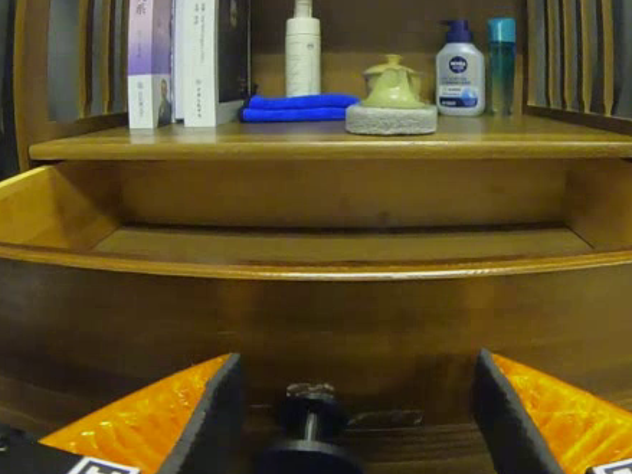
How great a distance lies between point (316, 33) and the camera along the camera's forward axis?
0.520 meters

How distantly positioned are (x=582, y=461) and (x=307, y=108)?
46.8 centimetres

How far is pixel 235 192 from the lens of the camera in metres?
0.472

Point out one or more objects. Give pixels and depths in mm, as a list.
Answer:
- folded blue cloth (295, 103): 488 mm
- wooden drawer (341, 317): 145 mm
- countertop (341, 140): 330 mm
- white pump bottle (303, 39): 515 mm

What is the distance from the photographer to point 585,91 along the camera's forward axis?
1.362 ft

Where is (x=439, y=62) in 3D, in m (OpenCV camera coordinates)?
(0.150, -0.244, 0.528)

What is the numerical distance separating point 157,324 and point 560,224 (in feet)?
1.439

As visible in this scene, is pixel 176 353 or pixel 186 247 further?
pixel 186 247

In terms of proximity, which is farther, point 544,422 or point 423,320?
point 423,320

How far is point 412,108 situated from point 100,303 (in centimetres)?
28.6

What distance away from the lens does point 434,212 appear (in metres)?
0.464

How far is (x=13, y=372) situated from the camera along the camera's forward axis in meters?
0.170

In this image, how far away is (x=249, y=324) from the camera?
0.148m

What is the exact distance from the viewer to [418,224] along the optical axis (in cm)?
47.1

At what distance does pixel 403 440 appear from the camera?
16.1 cm

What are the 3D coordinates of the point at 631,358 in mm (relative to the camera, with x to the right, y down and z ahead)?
(116, 58, 145)

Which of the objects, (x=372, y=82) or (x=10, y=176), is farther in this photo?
(x=10, y=176)

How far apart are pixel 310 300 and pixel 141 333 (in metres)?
0.062
